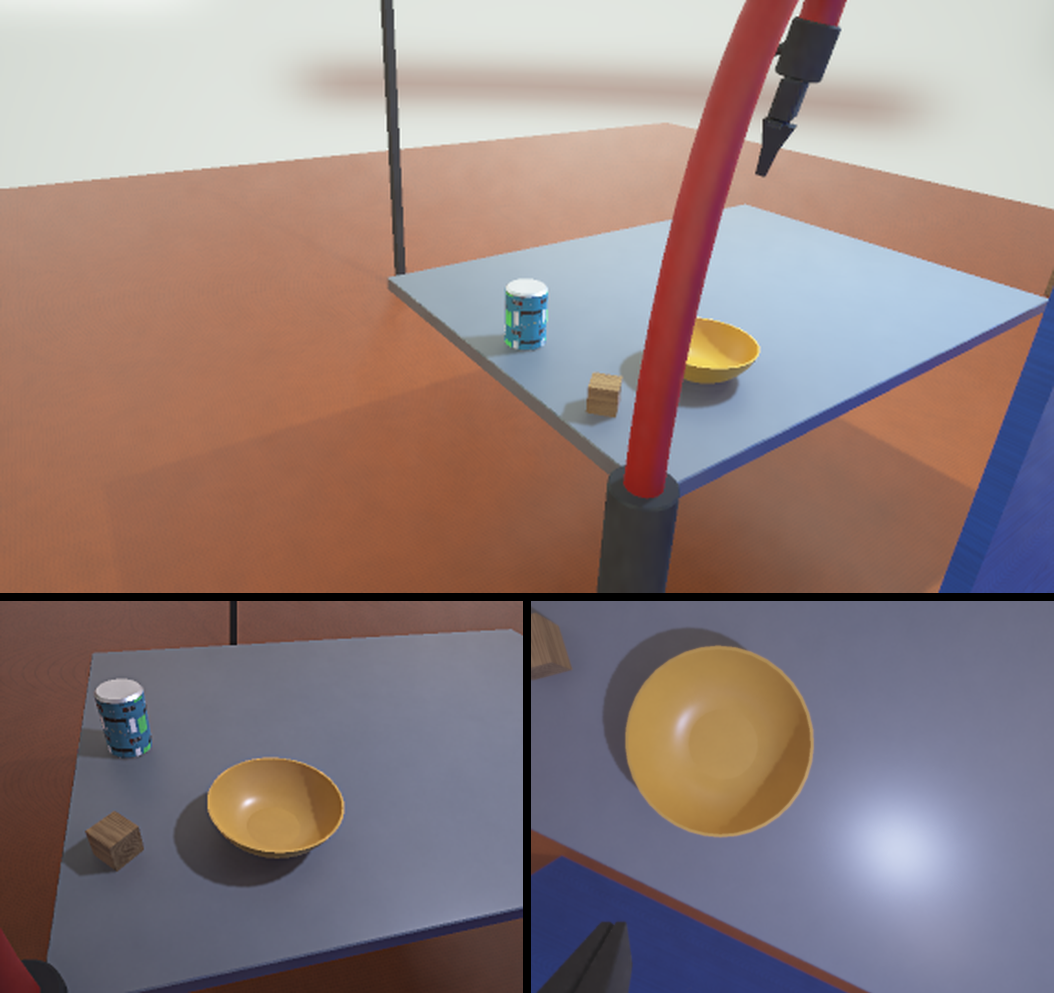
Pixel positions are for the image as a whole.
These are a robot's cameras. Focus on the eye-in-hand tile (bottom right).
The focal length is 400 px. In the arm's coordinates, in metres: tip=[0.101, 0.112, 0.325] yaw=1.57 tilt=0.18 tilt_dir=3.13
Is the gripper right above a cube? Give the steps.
Cube: at (531, 647)
Spot straight below the gripper: (717, 787)
Gap right in the image ≈ -0.171 m
Gap up in the image ≈ 0.140 m
Image right, in the arm's axes = (cos(yaw), sin(yaw)) = (cos(1.57), sin(1.57)) = (0.001, 1.000)
Image up, in the arm's axes = (-sin(yaw), cos(yaw)) = (-1.000, 0.001)
Move = gap right × image right + gap up × image up = -0.171 × (0.001, 1.000) + 0.140 × (-1.000, 0.001) = (-0.140, -0.171) m
New position = tip + move = (0.101, 0.112) + (-0.140, -0.171) = (-0.039, -0.059) m
Distance to move = √((-0.140)² + (-0.171)²) = 0.221 m
Lined up (within 0.02 m)? 0.221 ≥ 0.02, so no
